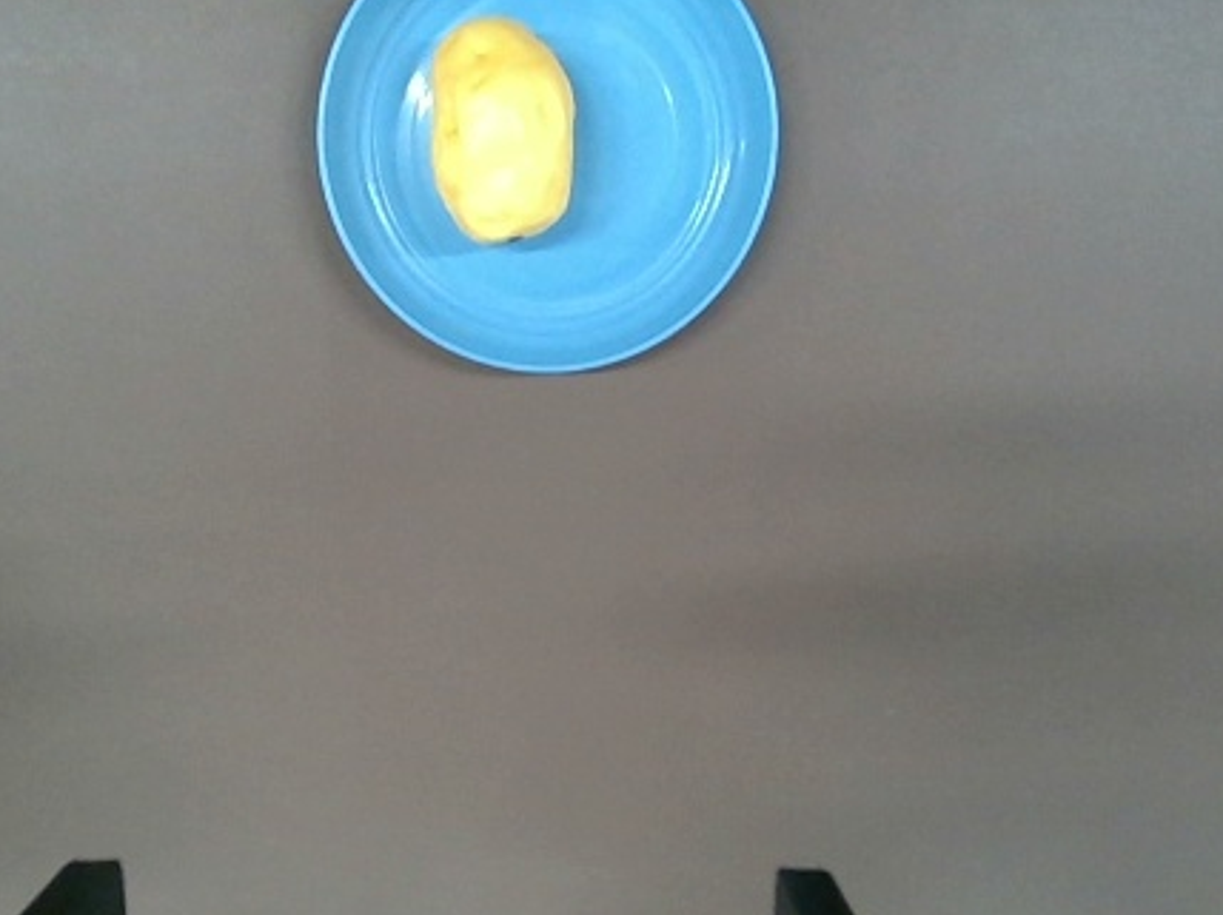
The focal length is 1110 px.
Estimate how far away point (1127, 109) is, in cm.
49.7
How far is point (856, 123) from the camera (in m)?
0.499
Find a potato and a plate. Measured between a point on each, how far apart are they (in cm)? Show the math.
Potato: pixel (503, 138), depth ≈ 45.0 cm
Plate: pixel (654, 38), depth ≈ 48.2 cm
Gap in the image plane ≈ 8.5 cm
Depth gap = 48.2 - 45.0 = 3.2 cm
Total distance = sqrt(gap in the image plane^2 + depth gap^2) = sqrt(8.5^2 + 3.2^2) = 9.1 cm
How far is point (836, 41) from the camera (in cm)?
49.0
